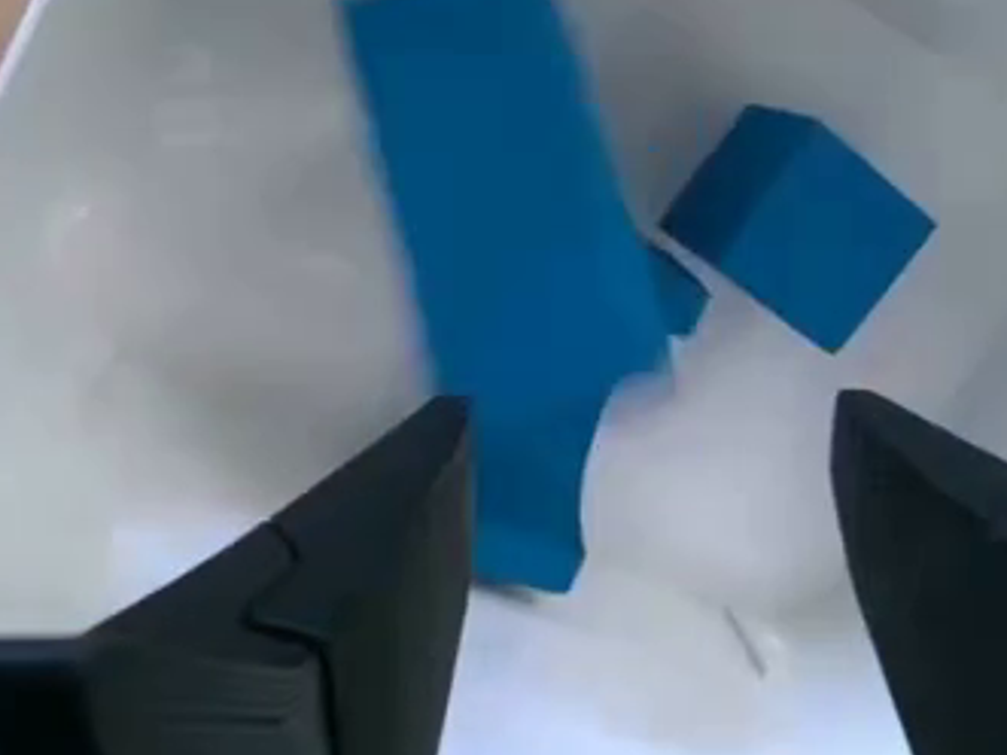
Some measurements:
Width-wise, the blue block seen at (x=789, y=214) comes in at 40 mm.
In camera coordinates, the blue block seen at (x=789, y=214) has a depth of 165 mm.
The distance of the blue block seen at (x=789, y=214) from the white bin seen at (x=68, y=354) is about 132 mm.
